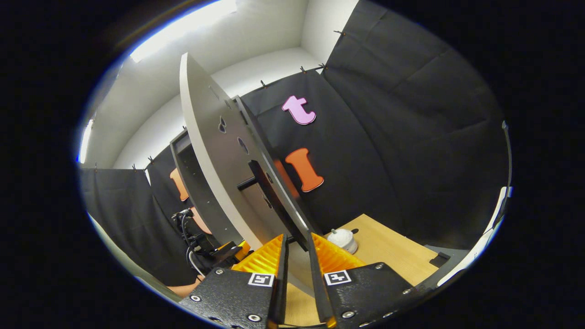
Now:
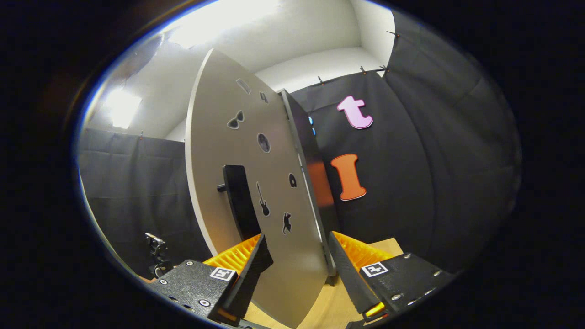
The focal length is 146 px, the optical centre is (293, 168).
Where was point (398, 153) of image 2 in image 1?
[345, 141]
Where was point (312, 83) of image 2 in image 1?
[255, 87]
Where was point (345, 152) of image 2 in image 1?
[296, 148]
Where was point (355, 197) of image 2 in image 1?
[315, 186]
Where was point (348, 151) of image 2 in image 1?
[299, 147]
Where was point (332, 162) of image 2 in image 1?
[287, 159]
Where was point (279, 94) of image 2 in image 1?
[234, 100]
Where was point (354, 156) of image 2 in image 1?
[305, 150]
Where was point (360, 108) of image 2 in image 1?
[303, 105]
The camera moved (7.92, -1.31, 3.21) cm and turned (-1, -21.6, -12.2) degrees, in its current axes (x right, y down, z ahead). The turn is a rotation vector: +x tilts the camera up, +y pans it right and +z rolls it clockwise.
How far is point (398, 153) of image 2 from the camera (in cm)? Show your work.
Same point in image 1: (345, 141)
Lens distortion: too large to triangulate
Estimated depth ~ 66.0 cm
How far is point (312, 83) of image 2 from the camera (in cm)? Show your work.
Same point in image 1: (255, 87)
Lens distortion: too large to triangulate
Estimated depth ~ 98.7 cm
